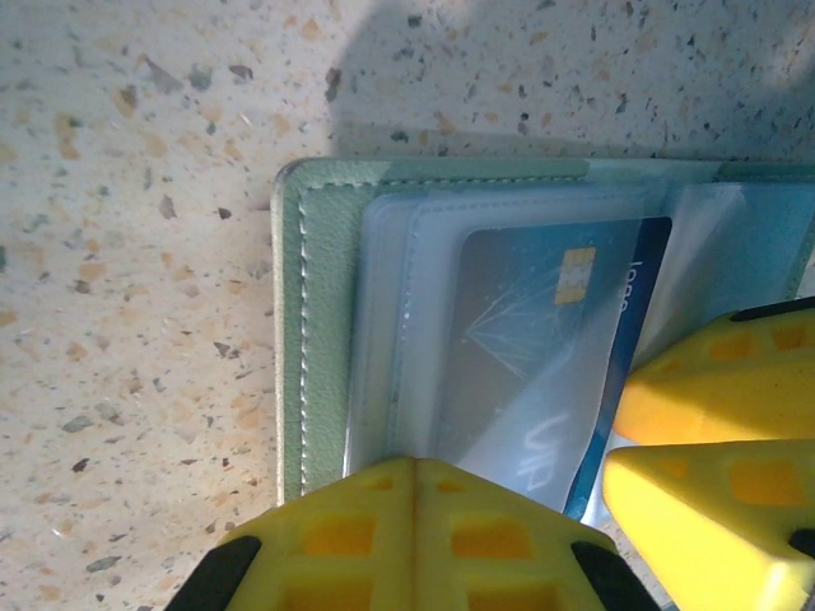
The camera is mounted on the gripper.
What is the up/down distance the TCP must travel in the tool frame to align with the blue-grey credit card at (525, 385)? Moving 12 millimeters up aligns it.
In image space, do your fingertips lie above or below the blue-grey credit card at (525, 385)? The fingertips appear below the blue-grey credit card at (525, 385) in the photo.
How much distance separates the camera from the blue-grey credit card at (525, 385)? Somewhere near 101 millimeters.
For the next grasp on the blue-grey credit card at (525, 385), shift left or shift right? Going by the photo, right.
